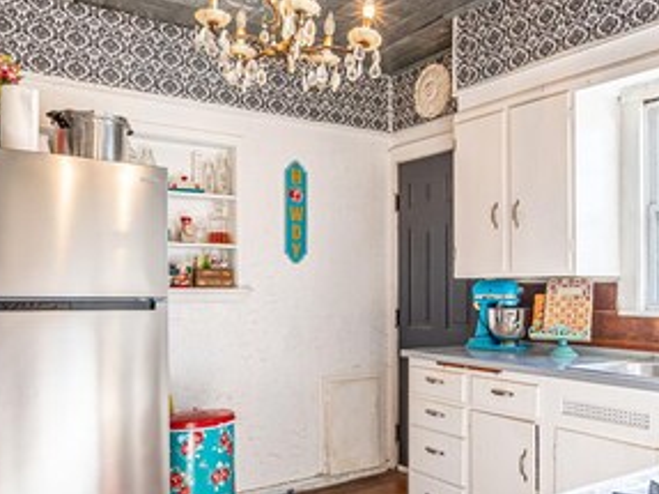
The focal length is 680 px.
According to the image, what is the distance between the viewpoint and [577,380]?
2.66 metres

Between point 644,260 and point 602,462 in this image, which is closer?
point 602,462

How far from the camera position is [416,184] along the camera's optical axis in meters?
4.44

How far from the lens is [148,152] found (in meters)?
3.74

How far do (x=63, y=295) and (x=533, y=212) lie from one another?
7.04 ft

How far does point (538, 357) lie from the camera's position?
10.4ft

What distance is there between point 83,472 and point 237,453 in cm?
136

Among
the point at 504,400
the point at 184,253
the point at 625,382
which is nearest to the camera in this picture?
the point at 625,382

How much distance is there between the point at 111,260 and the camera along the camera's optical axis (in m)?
2.79

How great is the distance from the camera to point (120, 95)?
3709mm

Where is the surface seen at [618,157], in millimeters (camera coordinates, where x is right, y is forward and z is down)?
(1431, 3321, -437)

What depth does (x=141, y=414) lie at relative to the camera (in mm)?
2818

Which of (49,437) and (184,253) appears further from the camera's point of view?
(184,253)

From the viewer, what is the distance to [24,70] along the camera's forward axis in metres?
3.45

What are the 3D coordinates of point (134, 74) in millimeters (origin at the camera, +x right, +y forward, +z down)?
(-1027, 3766, -906)

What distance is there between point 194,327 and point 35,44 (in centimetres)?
162

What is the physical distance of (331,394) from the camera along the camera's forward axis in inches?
169

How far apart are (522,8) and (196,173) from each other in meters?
1.97

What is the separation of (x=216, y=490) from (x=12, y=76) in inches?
77.1

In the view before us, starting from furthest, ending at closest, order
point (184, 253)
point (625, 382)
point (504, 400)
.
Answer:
1. point (184, 253)
2. point (504, 400)
3. point (625, 382)

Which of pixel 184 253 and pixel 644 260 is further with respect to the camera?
pixel 184 253

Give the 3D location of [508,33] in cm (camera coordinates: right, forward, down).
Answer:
(93, 356, -110)

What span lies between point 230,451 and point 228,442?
5cm
